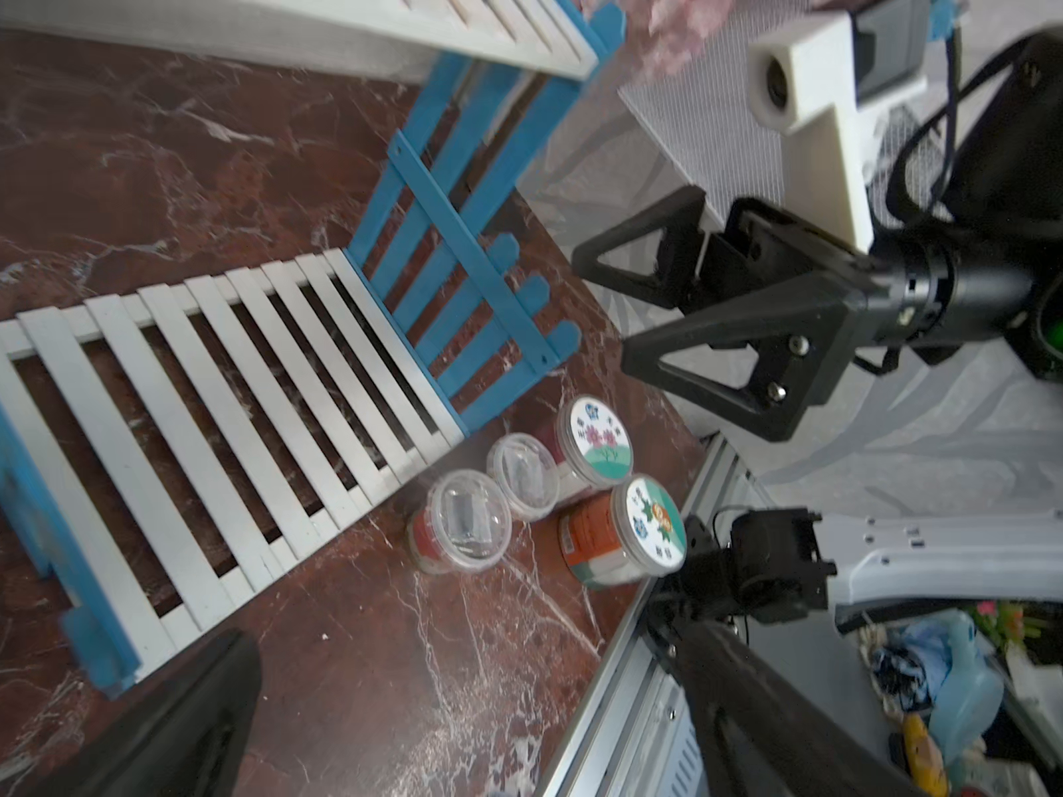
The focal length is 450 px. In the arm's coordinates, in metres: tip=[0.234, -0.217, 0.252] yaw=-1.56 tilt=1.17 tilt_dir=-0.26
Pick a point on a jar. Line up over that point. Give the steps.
Jar: at (625, 529)
Where the gripper would land: (251, 707)
Error right in the picture ≈ 0.257 m
Error up in the picture ≈ 0.123 m
Picture right, in the arm's axes = (cos(yaw), sin(yaw)) = (cos(-1.56), sin(-1.56)) = (0.011, -1.000)
Picture up, in the arm's axes = (-sin(yaw), cos(yaw)) = (1.000, 0.011)
Move = error right × picture right + error up × picture up = 0.257 × (0.011, -1.000) + 0.123 × (1.000, 0.011) = (0.126, -0.256) m
Target = tip + move = (0.234, -0.217) + (0.126, -0.256) = (0.360, -0.473) m
Distance to move = √(0.126² + (-0.256)²) = 0.285 m
Lined up before moving (within 0.02 m)? 0.285 ≥ 0.02, so no
